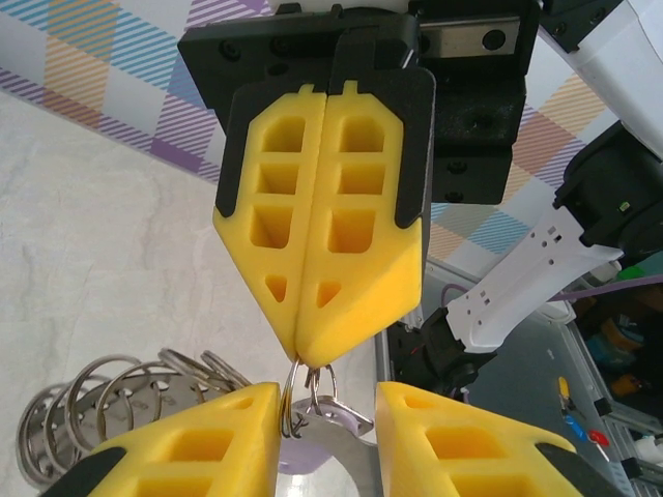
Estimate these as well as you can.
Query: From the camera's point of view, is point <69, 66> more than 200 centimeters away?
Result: no
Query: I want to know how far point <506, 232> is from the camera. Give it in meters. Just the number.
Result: 0.814
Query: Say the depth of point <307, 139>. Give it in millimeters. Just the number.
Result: 98
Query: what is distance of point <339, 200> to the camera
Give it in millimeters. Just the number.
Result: 92
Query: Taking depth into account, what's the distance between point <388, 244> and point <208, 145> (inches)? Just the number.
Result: 26.6
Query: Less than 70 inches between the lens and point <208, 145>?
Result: yes
